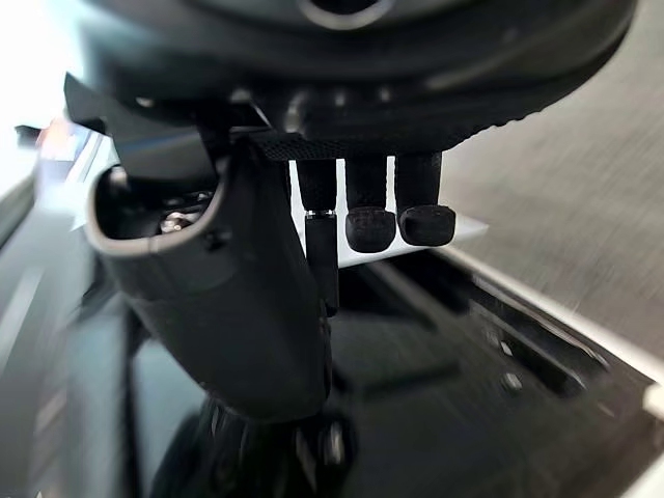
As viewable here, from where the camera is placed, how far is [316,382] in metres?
0.101

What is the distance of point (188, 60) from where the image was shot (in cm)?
4.2

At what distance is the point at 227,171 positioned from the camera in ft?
0.188

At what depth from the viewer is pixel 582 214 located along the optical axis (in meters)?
0.541

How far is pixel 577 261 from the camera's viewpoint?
550mm

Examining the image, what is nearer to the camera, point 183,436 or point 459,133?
point 459,133

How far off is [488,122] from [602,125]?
63.4 centimetres

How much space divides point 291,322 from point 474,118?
0.060 metres

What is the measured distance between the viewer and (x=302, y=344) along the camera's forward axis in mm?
85

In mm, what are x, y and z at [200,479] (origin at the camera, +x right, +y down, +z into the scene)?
(-75, 122, 169)

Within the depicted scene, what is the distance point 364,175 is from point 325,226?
0.026 m

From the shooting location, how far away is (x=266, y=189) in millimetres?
67

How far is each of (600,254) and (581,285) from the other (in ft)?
0.196

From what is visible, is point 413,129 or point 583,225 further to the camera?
point 583,225

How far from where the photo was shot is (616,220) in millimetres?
502

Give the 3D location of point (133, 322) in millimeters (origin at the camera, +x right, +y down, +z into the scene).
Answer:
(-143, 48, 219)

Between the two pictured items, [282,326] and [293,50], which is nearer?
[293,50]

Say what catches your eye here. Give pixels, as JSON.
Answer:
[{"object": "dark glossy panel", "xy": [498, 375]}]
